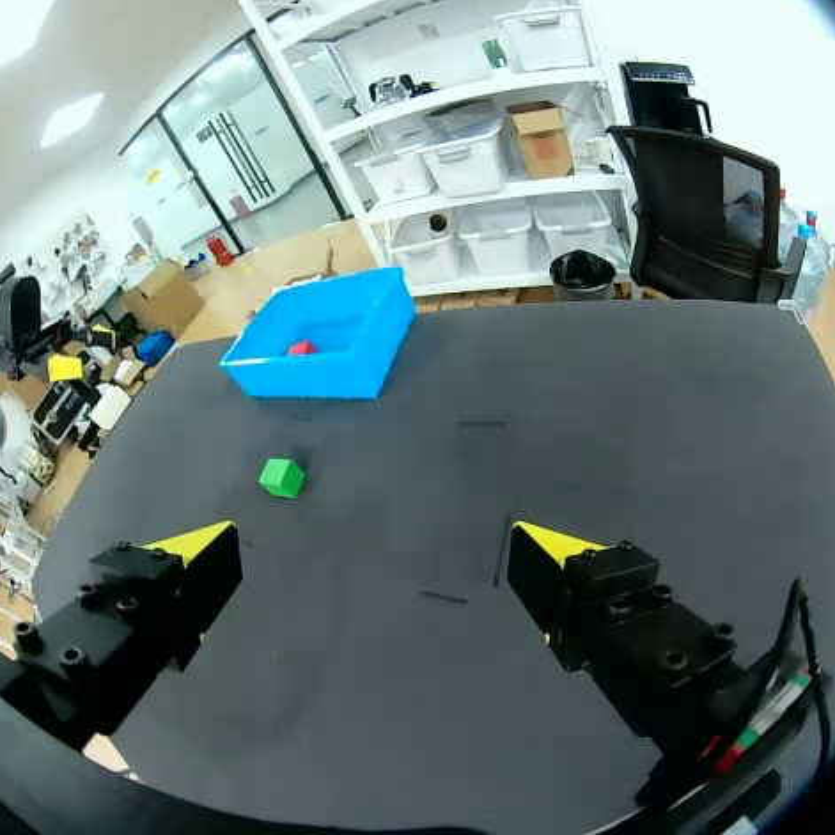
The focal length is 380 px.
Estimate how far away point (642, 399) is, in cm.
28.2
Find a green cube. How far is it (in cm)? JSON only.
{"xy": [282, 479], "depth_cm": 34.9}
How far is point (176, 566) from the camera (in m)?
0.065
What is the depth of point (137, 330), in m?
3.266
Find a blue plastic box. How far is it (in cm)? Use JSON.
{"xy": [346, 357], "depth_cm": 36.9}
